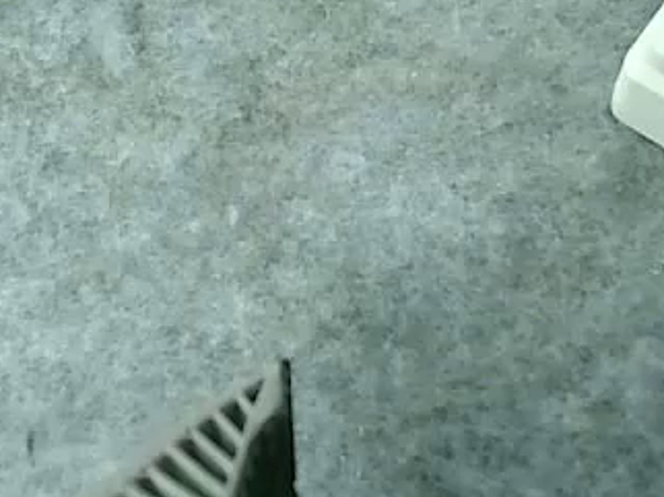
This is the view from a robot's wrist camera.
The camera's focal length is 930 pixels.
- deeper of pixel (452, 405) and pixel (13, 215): Pixel (13, 215)
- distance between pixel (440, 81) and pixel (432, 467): 6.7 centimetres
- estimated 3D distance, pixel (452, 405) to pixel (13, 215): 9.3 centimetres
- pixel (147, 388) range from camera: 16.4 centimetres
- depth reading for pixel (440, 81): 16.4 centimetres
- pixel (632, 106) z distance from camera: 14.8 centimetres
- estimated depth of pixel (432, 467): 14.7 centimetres
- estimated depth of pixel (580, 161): 15.2 centimetres
